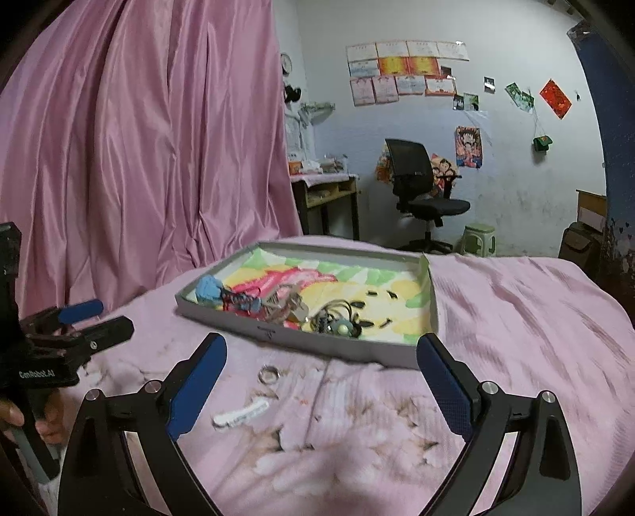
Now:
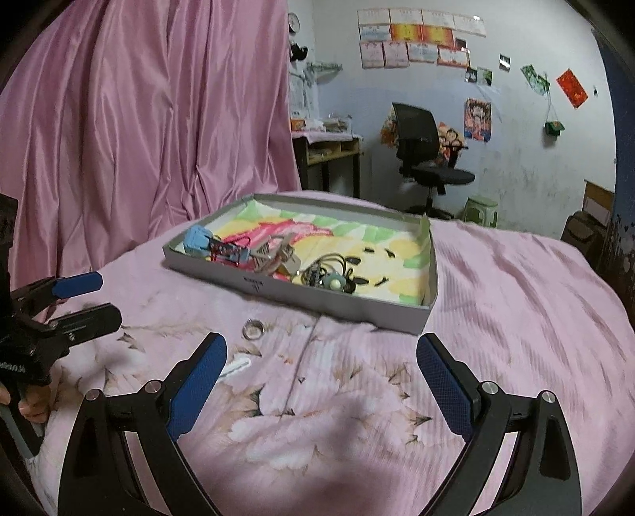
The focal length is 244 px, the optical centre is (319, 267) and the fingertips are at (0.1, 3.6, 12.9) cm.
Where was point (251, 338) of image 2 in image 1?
[267, 382]
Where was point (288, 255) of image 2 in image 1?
[296, 303]
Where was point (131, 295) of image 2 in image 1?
[147, 341]
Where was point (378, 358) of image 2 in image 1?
[386, 394]
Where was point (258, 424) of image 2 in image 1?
[281, 459]
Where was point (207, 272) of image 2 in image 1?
[220, 321]
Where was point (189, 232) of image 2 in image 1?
[200, 282]
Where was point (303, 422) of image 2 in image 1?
[322, 454]
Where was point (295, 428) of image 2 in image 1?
[315, 460]
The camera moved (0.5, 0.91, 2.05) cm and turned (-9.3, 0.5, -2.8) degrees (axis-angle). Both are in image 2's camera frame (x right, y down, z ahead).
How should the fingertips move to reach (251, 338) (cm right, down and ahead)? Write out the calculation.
In image 1: (267, 382)
Lens distortion: too large to triangulate
Depth by eye ≈ 21.1 cm
Right of the camera ≈ -6.3 cm
Down from the camera ≈ 6.5 cm
Offset = (right, down, depth) - fingertips = (-6.3, 6.5, 21.1) - (0.1, 3.6, 12.9) = (-6.4, 2.9, 8.2) cm
Between the fingers? no
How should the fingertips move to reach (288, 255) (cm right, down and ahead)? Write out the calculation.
In image 1: (296, 303)
Lens distortion: small
Without the rotation = (296, 303) rotated by (9.3, -0.5, 2.8) degrees = (293, 262)
Parallax in y = 262 - 255 = 7 px, too small to triangulate
Depth by eye ≈ 29.2 cm
Right of the camera = (x - centre x) * depth / focal length = (288 - 319) * 29.2 / 244 = -3.7 cm
Down from the camera = (y - centre y) * depth / focal length = (255 - 267) * 29.2 / 244 = -1.4 cm
Offset = (right, down, depth) - fingertips = (-3.7, -1.4, 29.2) - (0.1, 3.6, 12.9) = (-3.8, -5.0, 16.3) cm
Between the fingers? no
